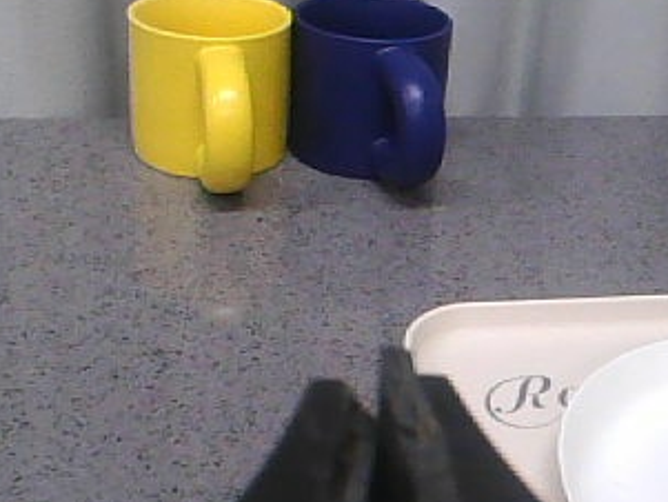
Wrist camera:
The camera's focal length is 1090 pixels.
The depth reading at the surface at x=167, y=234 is 21.0 in.
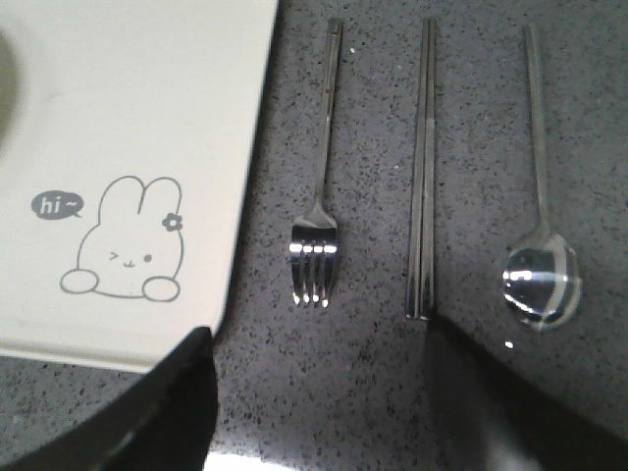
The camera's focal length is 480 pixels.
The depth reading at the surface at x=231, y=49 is 12.3 in.
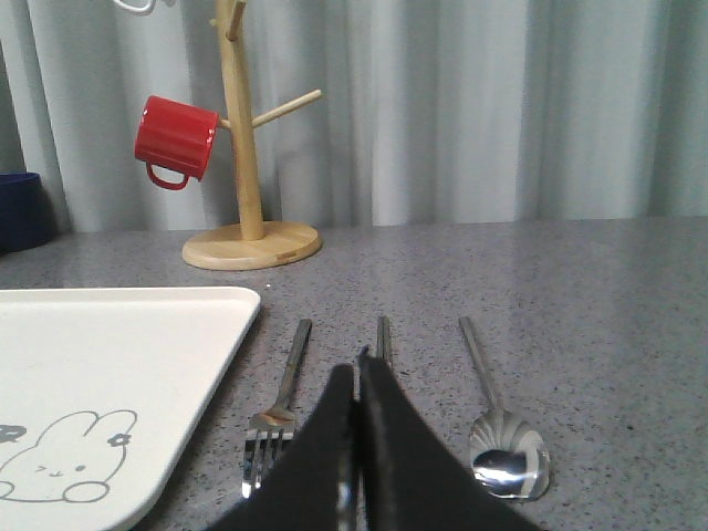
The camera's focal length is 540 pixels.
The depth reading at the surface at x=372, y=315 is 16.7 in.
